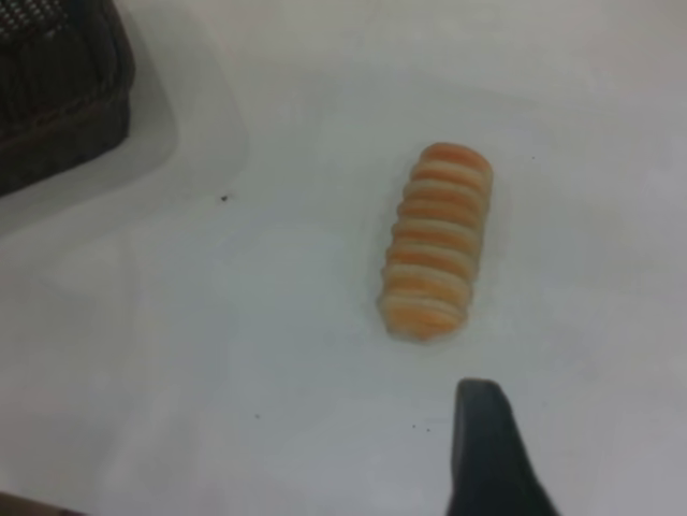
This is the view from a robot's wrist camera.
| physical length of the bread (centimeters) | 14 |
| the bread grip opening (centimeters) | 6 |
| closest between the basket and the bread | bread |
